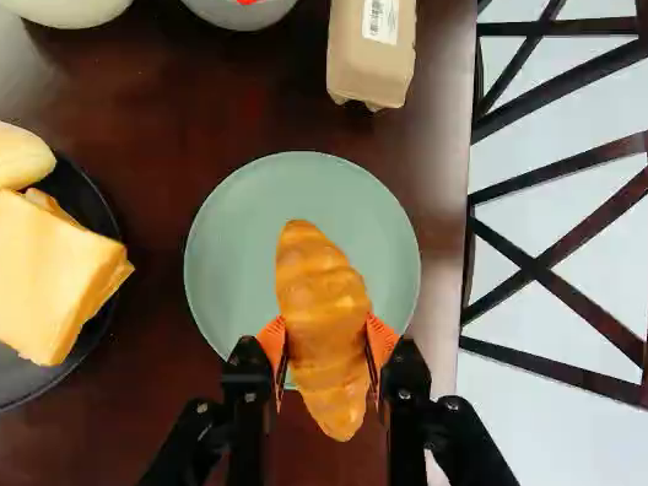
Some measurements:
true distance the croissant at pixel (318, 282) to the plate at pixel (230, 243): 167 mm.
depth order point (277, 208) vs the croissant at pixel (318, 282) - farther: Point (277, 208).
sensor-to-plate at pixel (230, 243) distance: 304 mm.
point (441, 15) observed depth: 424 mm.
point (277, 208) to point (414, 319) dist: 207 mm.
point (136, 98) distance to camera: 316 mm.
